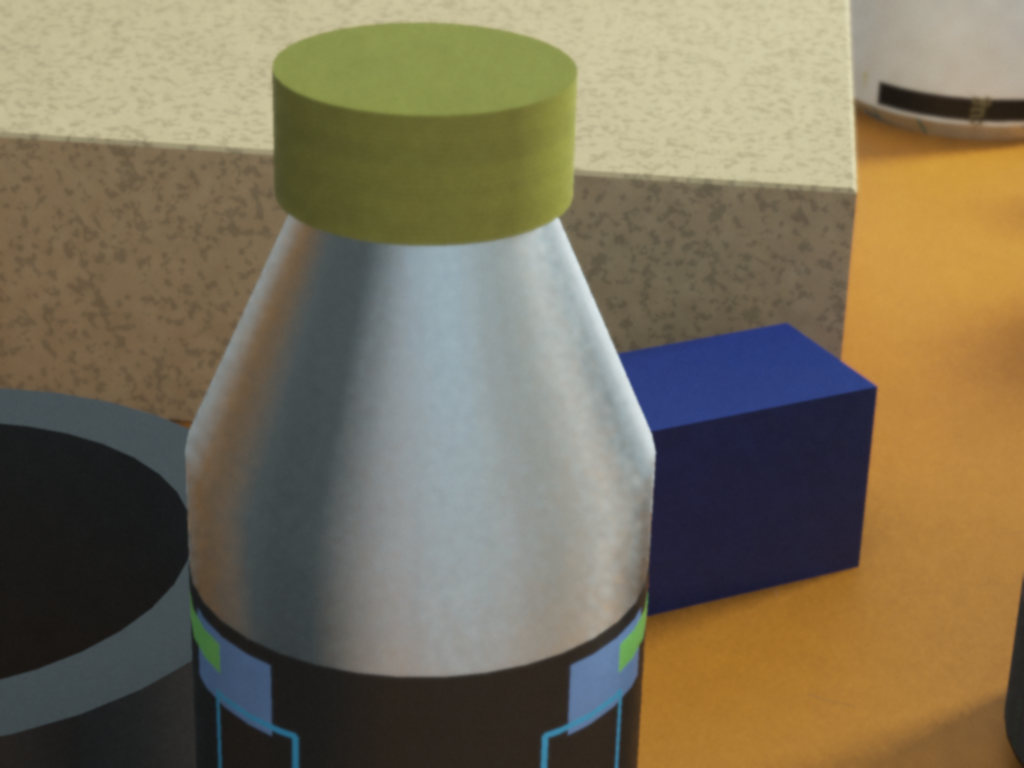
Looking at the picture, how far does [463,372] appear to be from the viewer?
22.3 centimetres

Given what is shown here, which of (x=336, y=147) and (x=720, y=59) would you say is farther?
(x=720, y=59)

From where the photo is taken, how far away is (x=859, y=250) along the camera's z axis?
0.55 m

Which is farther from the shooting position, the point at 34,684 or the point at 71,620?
the point at 71,620

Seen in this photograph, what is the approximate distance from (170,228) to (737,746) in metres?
0.15

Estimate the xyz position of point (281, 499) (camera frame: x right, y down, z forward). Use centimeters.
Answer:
(-2.3, 1.1, 22.6)

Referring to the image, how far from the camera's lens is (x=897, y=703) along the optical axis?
37.4 cm

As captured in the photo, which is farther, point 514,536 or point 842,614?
point 842,614

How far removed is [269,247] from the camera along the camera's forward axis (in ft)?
1.44

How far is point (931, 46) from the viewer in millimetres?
613

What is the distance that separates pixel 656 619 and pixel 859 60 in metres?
0.28

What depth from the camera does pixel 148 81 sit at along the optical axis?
46.7cm

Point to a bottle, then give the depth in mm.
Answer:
[420,434], 223 mm

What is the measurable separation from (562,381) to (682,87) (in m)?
0.25

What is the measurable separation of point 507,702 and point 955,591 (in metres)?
0.19

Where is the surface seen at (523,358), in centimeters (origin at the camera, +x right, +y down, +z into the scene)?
(0.1, -0.2, 22.5)

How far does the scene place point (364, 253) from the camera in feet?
0.73

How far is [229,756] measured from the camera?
0.24 m
